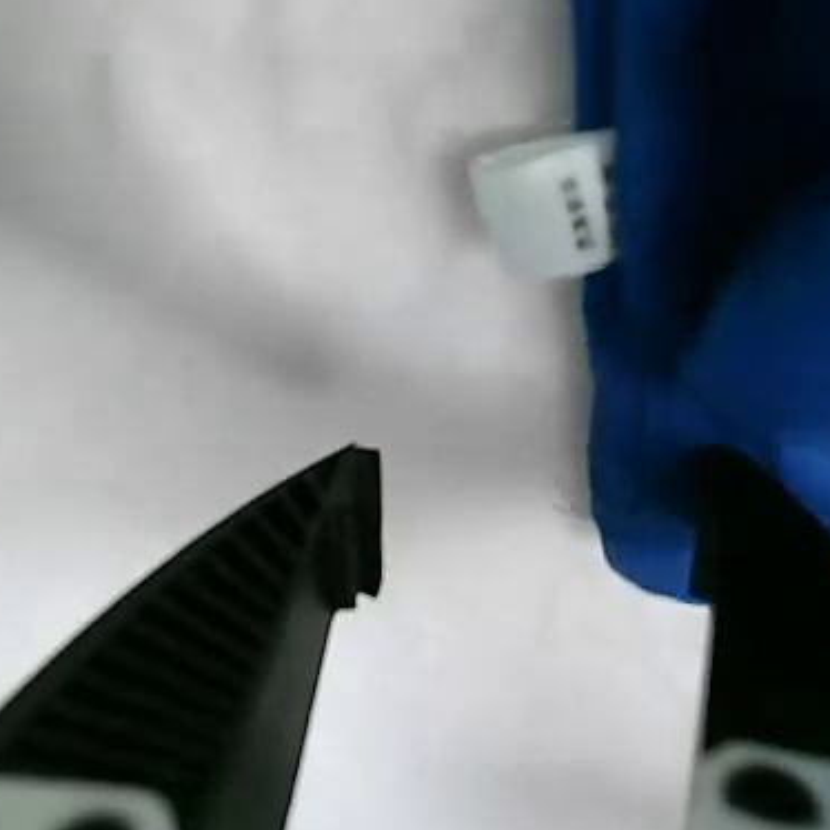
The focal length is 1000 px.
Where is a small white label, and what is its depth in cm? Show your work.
Position in the image: (549, 203)
Edges: (541, 139), (543, 279)
Size in pixels = √((543 − 541)² + (279 − 139)²) = 140 px
Physical size ≈ 1.9 cm
Depth = focal length × physical size / size in pixels = 1000 × 1.9 / 140 = 13.6 cm
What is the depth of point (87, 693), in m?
0.089
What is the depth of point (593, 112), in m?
0.120
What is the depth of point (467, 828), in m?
0.246
